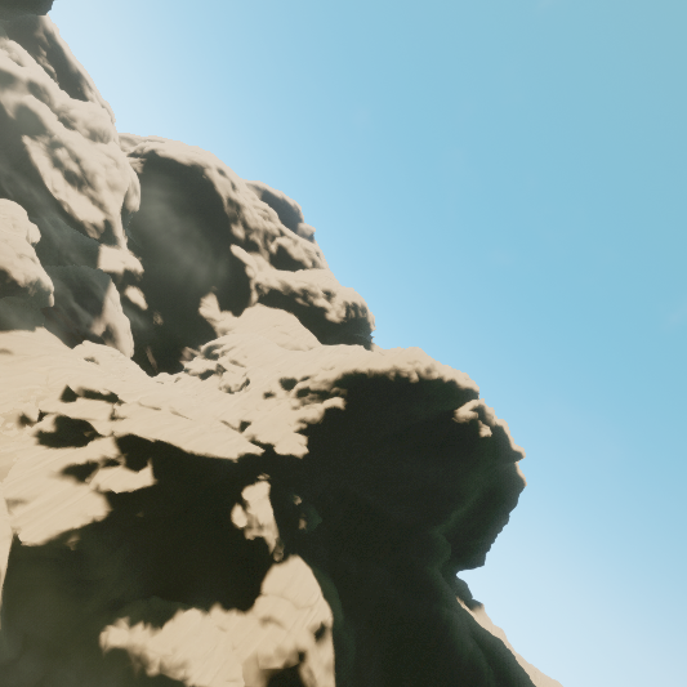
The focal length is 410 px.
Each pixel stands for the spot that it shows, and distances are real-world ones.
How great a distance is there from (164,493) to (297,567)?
41.3 ft

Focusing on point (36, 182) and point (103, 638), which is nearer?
point (103, 638)

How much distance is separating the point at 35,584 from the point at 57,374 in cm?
2021

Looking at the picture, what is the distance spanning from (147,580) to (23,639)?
782 cm

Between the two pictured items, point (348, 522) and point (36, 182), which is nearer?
point (348, 522)

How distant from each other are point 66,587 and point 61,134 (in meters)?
76.1

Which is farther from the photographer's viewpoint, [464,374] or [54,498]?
[464,374]

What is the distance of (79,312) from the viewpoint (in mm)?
68344

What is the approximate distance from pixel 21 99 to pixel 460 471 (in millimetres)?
92058

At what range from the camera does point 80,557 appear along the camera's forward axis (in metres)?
27.9

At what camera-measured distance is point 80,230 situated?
6600 centimetres

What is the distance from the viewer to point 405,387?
4315 centimetres

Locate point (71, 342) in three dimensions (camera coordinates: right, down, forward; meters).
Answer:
(-43.68, -0.29, 63.97)

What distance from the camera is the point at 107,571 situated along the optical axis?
27820mm

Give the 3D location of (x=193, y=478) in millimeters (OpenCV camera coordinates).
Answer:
(-11973, 10702, 32912)

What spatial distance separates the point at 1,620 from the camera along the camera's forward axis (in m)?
25.1

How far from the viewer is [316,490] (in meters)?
41.9

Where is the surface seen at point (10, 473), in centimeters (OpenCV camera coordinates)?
(-2467, 959, 2986)

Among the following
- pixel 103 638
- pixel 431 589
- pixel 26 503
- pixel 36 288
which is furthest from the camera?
pixel 36 288

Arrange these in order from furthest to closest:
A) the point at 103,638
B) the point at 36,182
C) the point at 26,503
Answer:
the point at 36,182 > the point at 26,503 > the point at 103,638

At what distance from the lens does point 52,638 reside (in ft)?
85.8

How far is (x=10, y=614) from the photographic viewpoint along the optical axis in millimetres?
26311

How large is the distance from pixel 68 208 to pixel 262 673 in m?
69.4
